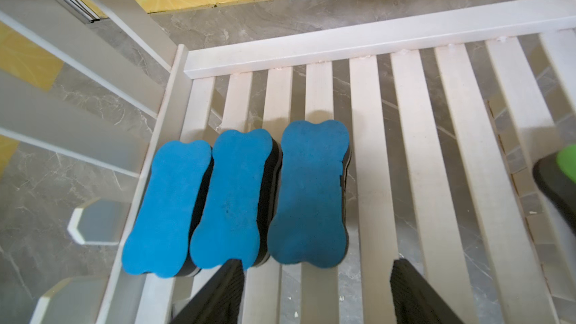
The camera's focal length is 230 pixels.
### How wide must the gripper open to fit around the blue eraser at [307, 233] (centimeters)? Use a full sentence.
The width across the blue eraser at [307, 233] works out to 3.4cm.

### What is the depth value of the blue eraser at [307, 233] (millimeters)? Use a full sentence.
From the viewpoint of this photo, the blue eraser at [307, 233] is 110mm away.

